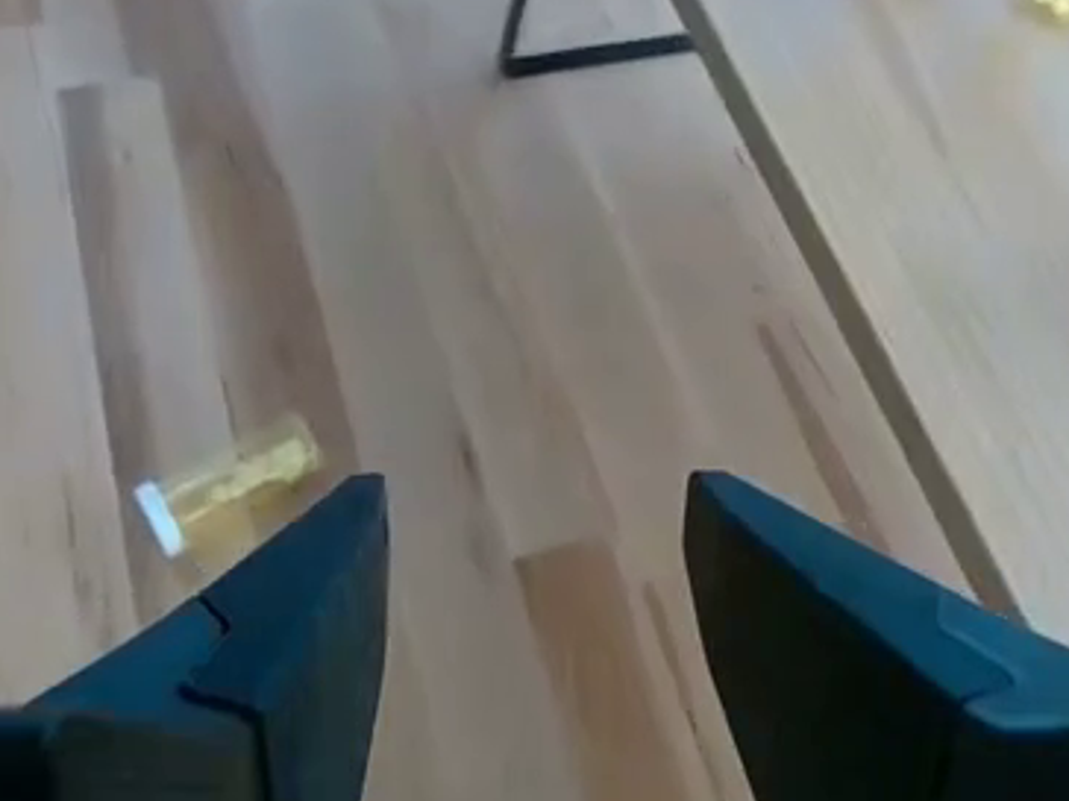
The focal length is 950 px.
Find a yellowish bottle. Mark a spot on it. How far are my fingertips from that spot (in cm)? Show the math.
Where the fingertips would meet: at (555, 511), depth ≈ 10.9 cm
Yellowish bottle: at (198, 506), depth ≈ 34.0 cm
Forward = object depth − fingertip depth = 34.0 − 10.9 = 23.1 cm
Right of the fingertips ≈ -10.5 cm
Down from the fingertips ≈ 3.8 cm
Straight-line distance = √(forward² + right² + down²) = √(23.1² + (-10.5)² + 3.8²) = 25.7 cm
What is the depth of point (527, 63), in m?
0.454
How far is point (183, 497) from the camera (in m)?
0.340
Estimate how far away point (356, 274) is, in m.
0.392
